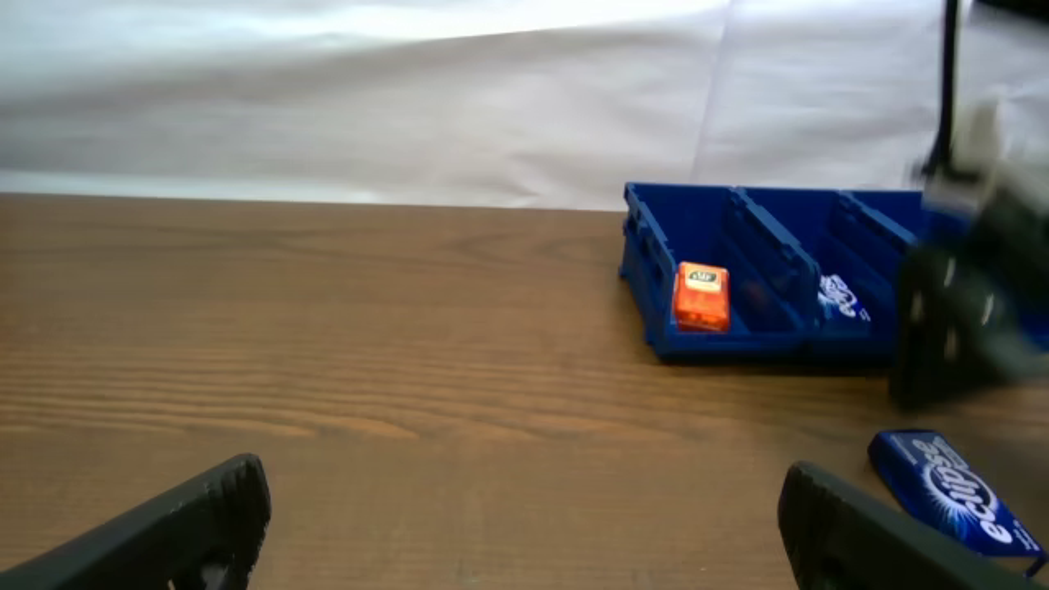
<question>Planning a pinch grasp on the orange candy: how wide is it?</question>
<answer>4.0 centimeters wide.</answer>
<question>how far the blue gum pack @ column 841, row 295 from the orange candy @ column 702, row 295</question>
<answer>Around 12.4 centimeters.</answer>
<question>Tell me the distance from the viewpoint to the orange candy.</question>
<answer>The camera is 38.7 centimeters from the orange candy.</answer>
